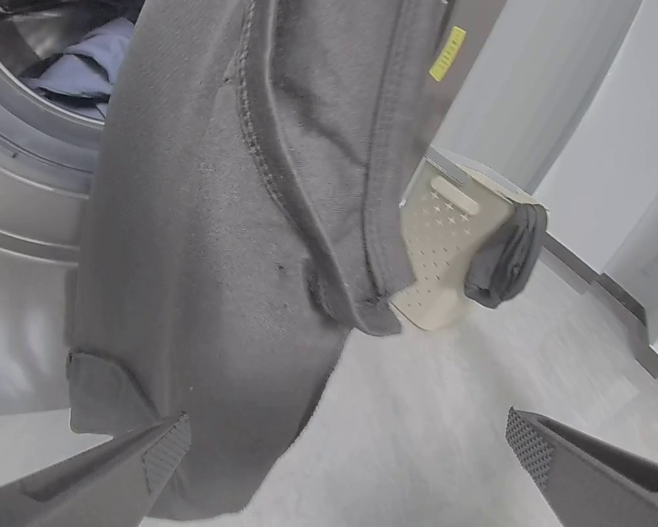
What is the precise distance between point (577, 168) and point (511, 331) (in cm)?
166.2

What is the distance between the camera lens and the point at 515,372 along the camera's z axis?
2.581ft

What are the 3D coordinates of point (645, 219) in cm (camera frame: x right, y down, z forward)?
(204.1, -26.0, 164.3)

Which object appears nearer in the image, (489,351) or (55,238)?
(55,238)

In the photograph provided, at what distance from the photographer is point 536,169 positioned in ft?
6.331

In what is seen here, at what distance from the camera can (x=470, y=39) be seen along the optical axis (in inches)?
10.98

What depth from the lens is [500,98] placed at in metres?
1.294

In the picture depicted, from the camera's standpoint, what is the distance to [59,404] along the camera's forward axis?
308 millimetres

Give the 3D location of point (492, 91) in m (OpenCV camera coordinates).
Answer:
(0.697, -0.732, 1.242)

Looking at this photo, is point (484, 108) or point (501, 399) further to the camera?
point (484, 108)

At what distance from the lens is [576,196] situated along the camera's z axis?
190.1 centimetres

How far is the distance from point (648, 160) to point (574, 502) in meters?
2.520

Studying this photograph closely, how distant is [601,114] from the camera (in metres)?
1.691

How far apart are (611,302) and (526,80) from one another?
158.6cm

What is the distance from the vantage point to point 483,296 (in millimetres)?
636

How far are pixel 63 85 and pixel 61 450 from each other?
1.281 feet

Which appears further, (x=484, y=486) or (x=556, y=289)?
(x=556, y=289)

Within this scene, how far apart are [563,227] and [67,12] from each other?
2.568 meters

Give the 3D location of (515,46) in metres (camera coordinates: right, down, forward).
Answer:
(0.761, -0.889, 1.109)

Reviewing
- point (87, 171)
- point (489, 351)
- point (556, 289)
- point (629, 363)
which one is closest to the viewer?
point (87, 171)

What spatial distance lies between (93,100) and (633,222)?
8.415ft

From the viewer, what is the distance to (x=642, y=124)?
1508mm

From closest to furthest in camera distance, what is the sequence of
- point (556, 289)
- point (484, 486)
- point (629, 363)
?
point (484, 486)
point (629, 363)
point (556, 289)
